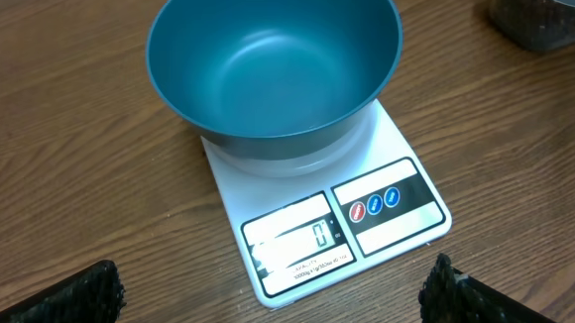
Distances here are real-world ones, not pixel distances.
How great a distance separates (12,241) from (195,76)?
207 millimetres

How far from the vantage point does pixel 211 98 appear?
267 mm

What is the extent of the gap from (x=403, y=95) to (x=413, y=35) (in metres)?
0.08

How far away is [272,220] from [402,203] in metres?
0.10

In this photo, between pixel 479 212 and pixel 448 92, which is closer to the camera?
pixel 479 212

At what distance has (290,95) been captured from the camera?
27.2cm

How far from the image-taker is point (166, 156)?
289mm

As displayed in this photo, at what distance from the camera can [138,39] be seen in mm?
366

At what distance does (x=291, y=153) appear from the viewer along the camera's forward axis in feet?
0.67

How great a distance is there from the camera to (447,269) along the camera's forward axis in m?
0.09

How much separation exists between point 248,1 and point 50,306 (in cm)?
26.2

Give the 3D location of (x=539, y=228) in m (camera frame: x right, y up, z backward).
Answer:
(0.187, -0.050, -0.241)

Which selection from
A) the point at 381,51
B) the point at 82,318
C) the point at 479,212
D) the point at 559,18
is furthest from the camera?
the point at 559,18

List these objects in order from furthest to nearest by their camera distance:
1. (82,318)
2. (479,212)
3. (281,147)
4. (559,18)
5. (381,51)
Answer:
(559,18) > (479,212) > (381,51) > (281,147) > (82,318)

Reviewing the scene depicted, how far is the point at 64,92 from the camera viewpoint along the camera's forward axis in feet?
1.10

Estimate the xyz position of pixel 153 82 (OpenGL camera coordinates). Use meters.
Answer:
(-0.082, 0.048, -0.194)

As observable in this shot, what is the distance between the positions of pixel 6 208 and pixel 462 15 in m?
0.48

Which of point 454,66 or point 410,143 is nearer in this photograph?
point 410,143

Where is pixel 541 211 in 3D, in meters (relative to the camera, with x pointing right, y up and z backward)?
(0.193, -0.038, -0.247)

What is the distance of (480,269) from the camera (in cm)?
23.0

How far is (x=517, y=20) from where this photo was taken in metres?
0.30

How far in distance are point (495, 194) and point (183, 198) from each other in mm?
251

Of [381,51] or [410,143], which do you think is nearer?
[381,51]
